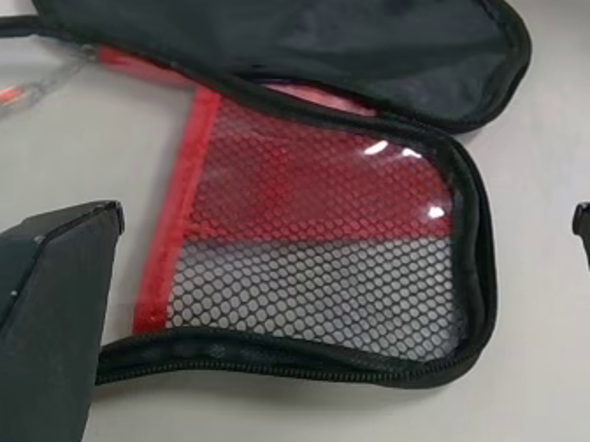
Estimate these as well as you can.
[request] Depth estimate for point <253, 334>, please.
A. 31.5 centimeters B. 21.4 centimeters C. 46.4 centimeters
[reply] B
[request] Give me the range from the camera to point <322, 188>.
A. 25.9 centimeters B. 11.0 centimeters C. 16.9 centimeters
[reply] A
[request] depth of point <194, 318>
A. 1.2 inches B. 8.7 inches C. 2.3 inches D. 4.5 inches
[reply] B
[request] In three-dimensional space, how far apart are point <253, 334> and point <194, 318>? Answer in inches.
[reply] 0.8 inches
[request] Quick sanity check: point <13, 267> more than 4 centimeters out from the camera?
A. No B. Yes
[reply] B
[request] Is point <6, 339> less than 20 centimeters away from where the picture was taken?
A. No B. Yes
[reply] B
